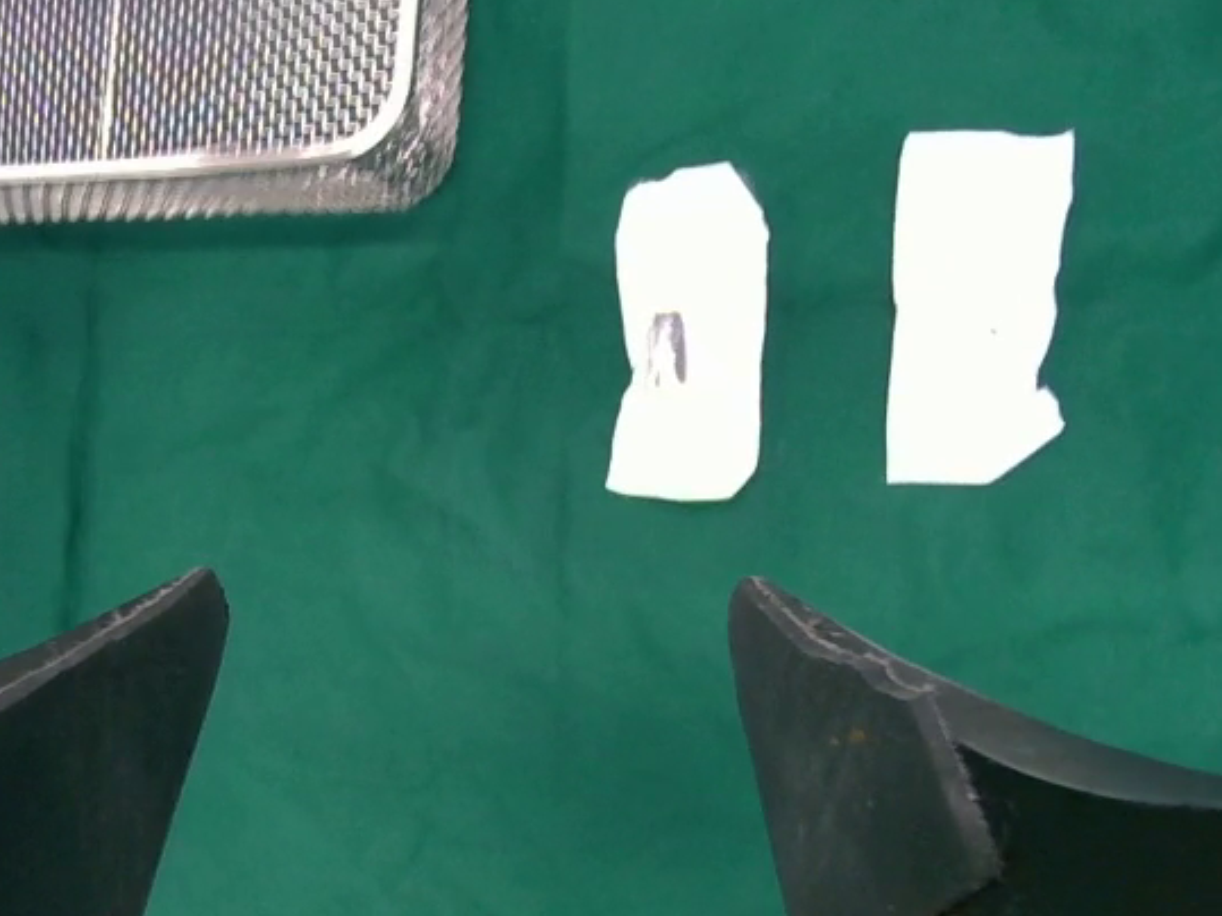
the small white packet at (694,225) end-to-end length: 4.7 inches
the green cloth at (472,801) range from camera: 13.2 inches
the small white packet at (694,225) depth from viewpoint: 12.4 inches
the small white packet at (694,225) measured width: 1.9 inches
